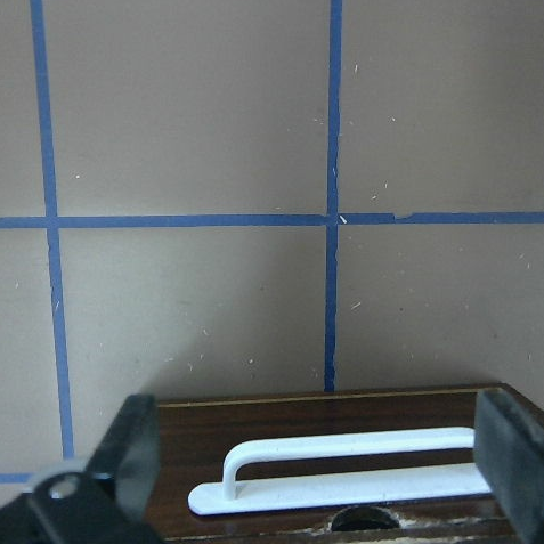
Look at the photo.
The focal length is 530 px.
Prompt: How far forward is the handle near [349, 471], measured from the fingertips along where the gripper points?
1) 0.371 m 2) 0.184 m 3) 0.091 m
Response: 2) 0.184 m

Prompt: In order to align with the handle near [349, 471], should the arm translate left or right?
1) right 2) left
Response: 1) right

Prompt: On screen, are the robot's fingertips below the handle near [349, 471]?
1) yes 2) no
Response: 2) no

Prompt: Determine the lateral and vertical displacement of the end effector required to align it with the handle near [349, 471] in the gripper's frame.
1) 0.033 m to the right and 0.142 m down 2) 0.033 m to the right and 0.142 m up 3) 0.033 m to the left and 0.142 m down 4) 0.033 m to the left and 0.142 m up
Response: 1) 0.033 m to the right and 0.142 m down

